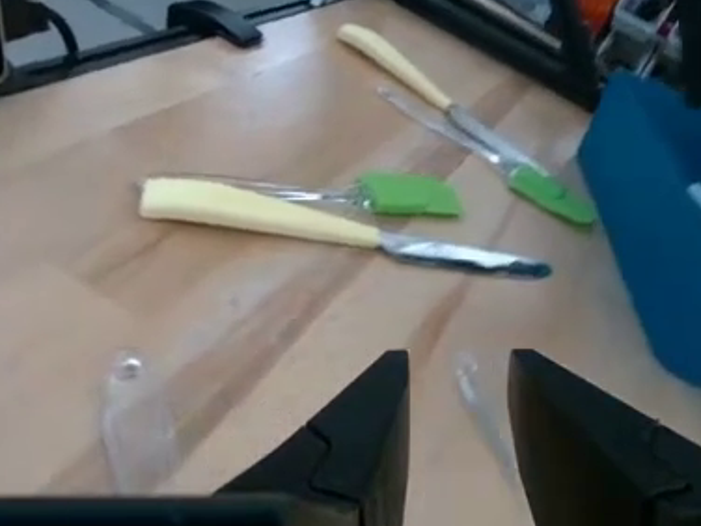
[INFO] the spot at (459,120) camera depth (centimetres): 44.9
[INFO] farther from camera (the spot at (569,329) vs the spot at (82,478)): spot at (569,329)
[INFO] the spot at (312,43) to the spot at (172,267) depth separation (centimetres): 21.4
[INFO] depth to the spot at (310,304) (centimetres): 26.5
